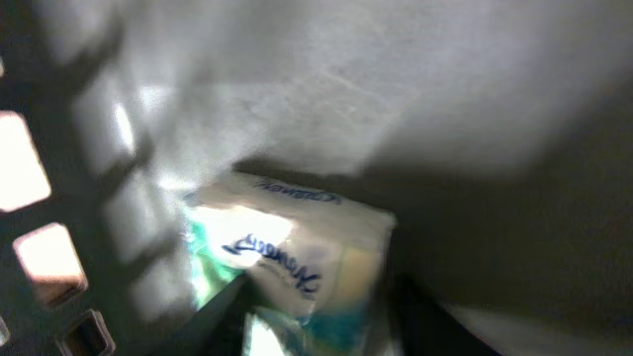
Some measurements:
- Say the depth of the point at (407, 243). In cm, please. Reply in plain English.
- The estimated depth of the point at (407, 243) from the camera is 9.1cm.
- Could you estimate how far the point at (140, 158) is from the camera? In cm, please. Reply in plain English.
- Measured from the camera, the point at (140, 158) is 10.8cm away.
- From where this photo was taken, how far away is the point at (225, 246)? In cm, please. Reply in plain English.
- The camera's distance to the point at (225, 246) comes out to 8.6cm.
- depth from camera for the point at (262, 124)
In cm, please. Reply in plain English.
- The point at (262, 124) sits 9.1cm from the camera.
